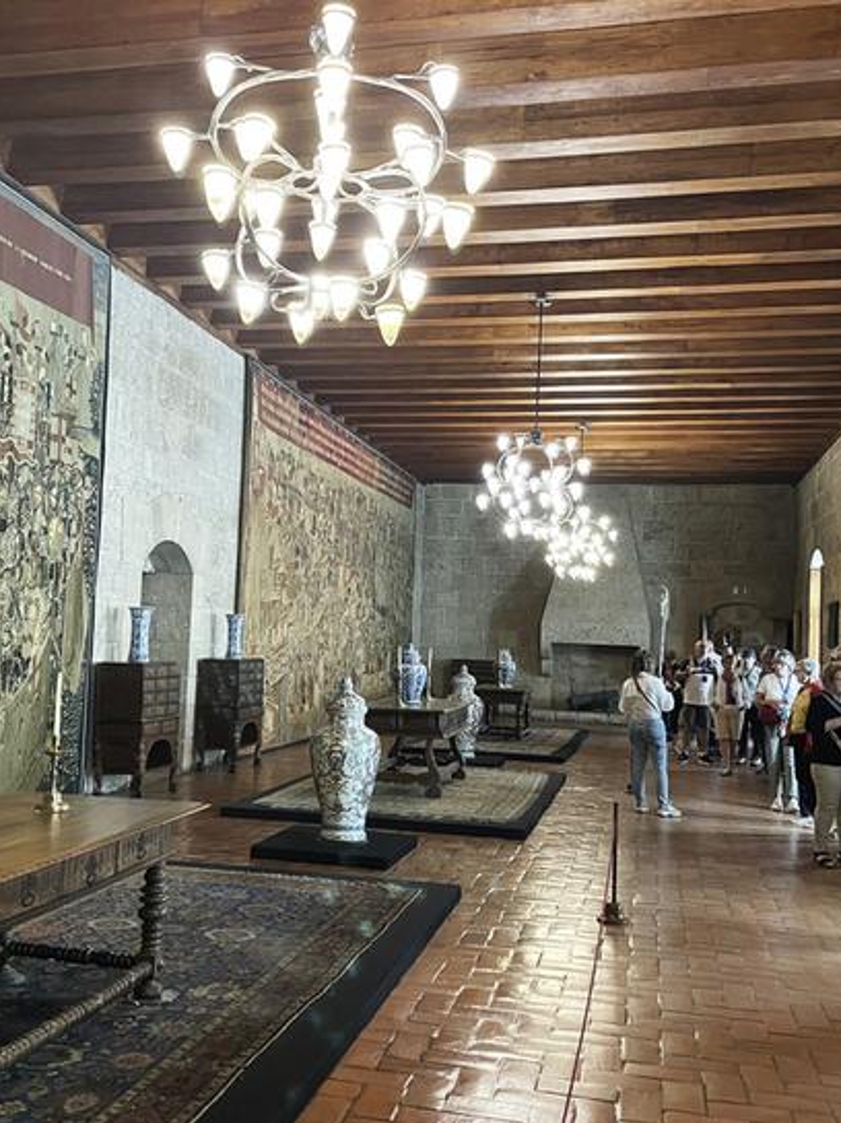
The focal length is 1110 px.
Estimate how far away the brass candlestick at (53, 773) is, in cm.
377.9
